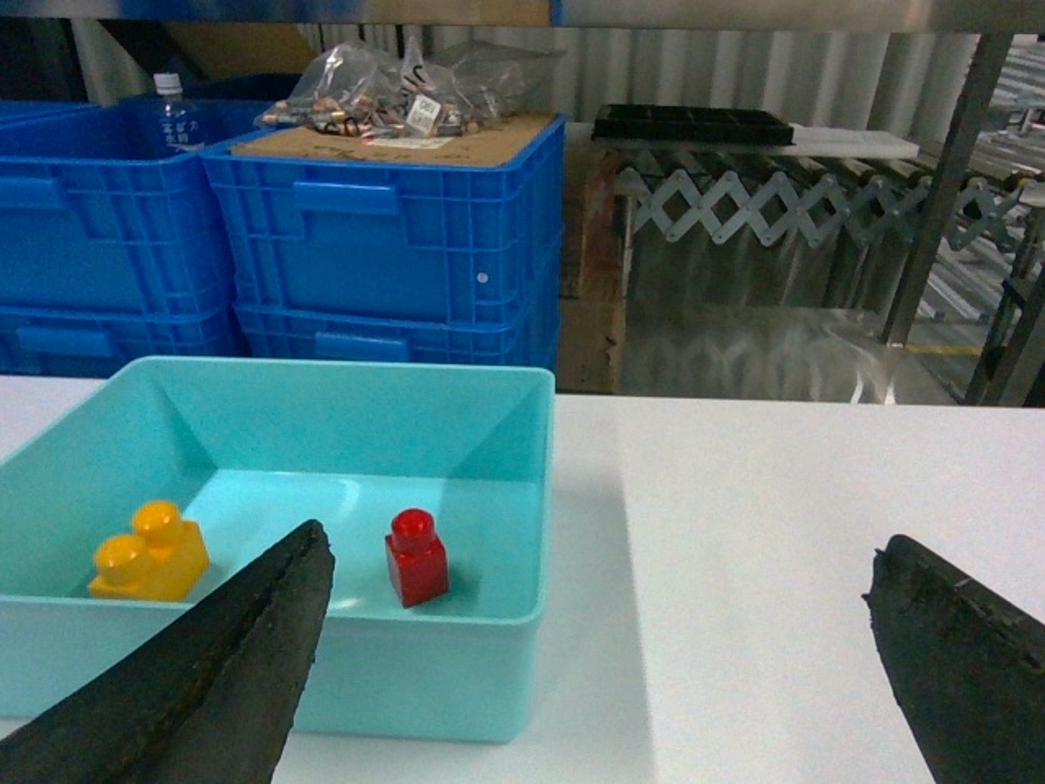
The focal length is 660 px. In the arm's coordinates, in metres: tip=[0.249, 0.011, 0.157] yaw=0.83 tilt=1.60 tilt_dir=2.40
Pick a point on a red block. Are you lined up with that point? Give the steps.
Red block: pixel (417, 557)
Going straight down, the gripper lands: below the picture
Error right in the picture ≈ -0.079 m
Error up in the picture ≈ 0.223 m
Picture right, in the arm's axes = (cos(yaw), sin(yaw)) = (cos(0.83), sin(0.83)) = (0.675, 0.738)
Picture up, in the arm's axes = (-sin(yaw), cos(yaw)) = (-0.738, 0.675)
Move = error right · picture right + error up · picture up = -0.079 · (0.675, 0.738) + 0.223 · (-0.738, 0.675) = (-0.218, 0.092) m
Goal = tip + move = (0.249, 0.011) + (-0.218, 0.092) = (0.031, 0.103) m
Length of the move = √((-0.218)² + 0.092²) = 0.237 m
Lined up (within 0.02 m)? 0.237 ≥ 0.02, so no
